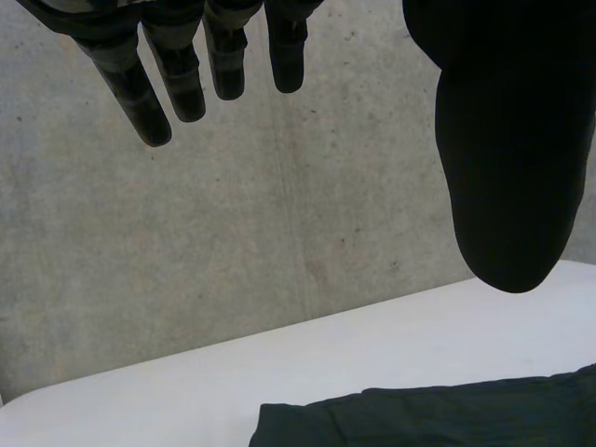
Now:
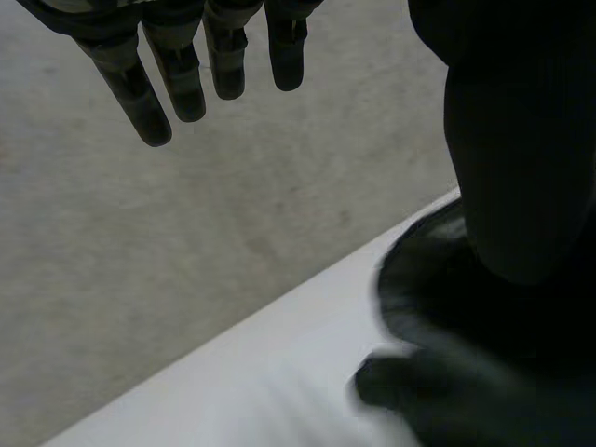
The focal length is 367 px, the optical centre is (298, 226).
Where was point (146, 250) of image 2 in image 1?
[227, 246]
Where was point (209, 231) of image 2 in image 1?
[280, 245]
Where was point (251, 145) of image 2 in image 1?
[334, 185]
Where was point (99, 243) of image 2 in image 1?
[194, 229]
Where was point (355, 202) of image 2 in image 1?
[407, 256]
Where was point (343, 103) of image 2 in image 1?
[421, 170]
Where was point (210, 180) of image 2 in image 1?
[293, 204]
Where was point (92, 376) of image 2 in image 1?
[156, 332]
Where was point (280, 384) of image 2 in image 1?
[309, 385]
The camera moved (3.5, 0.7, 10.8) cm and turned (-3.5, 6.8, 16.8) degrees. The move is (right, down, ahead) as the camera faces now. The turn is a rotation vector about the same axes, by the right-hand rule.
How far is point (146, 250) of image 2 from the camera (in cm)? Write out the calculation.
Match in image 1: (227, 246)
Lens distortion: small
Without the rotation = (227, 246) rotated by (3.5, -6.8, -16.8) degrees = (187, 251)
Parallax in x = 187 - 146 = 41 px
Pixels from centre = 187 - 298 = -111 px
Depth = (focal length * move right - pixels from centre * move ahead) / parallax = (367 * 3.5 - (-111) * 10.8) / 41 = (1284.5 - (-1198.8)) / 41 = 2483.3 / 41 = 60.6 cm
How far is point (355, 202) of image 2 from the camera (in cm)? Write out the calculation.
Match in image 1: (407, 256)
Lens distortion: small
Without the rotation = (407, 256) rotated by (3.5, -6.8, -16.8) degrees = (362, 208)
Parallax in x = 362 - 355 = 7 px, too small to triangulate
Depth by eye ≈ 74.2 cm
